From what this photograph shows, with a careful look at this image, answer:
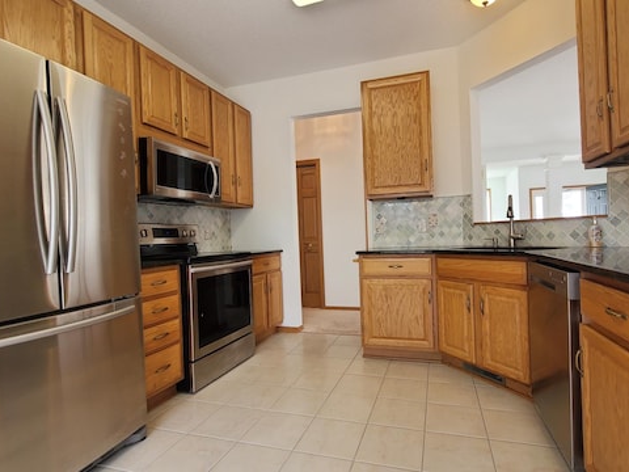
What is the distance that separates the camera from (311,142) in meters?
4.96

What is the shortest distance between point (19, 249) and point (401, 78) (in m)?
2.72

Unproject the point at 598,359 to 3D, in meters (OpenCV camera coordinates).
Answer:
(0.98, 0.43, 1.05)

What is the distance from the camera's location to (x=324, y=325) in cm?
390

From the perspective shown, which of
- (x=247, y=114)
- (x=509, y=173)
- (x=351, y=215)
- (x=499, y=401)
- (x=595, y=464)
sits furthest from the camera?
(x=509, y=173)

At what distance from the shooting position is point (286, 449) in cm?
164

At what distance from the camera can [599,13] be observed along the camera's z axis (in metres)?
1.36

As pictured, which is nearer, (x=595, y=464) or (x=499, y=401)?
(x=595, y=464)

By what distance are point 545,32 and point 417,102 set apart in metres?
0.97

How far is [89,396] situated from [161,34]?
8.86 ft

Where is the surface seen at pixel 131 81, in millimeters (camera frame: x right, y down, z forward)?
(-1229, -1051, 2388)

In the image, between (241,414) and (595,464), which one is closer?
(595,464)

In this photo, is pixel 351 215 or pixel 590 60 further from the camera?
pixel 351 215

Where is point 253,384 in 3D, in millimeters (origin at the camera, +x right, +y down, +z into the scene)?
(-418, 1059, 2407)

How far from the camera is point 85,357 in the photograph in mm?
1533

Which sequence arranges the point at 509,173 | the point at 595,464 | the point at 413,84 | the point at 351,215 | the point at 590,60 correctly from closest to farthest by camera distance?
1. the point at 595,464
2. the point at 590,60
3. the point at 413,84
4. the point at 351,215
5. the point at 509,173

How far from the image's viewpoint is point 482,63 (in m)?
2.66

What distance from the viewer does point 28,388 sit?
1.34 metres

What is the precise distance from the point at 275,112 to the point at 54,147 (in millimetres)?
2548

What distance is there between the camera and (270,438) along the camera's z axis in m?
1.74

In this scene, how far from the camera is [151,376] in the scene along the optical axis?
2.08 m

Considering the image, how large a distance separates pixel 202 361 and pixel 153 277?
0.73 m

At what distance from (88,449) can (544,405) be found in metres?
2.10
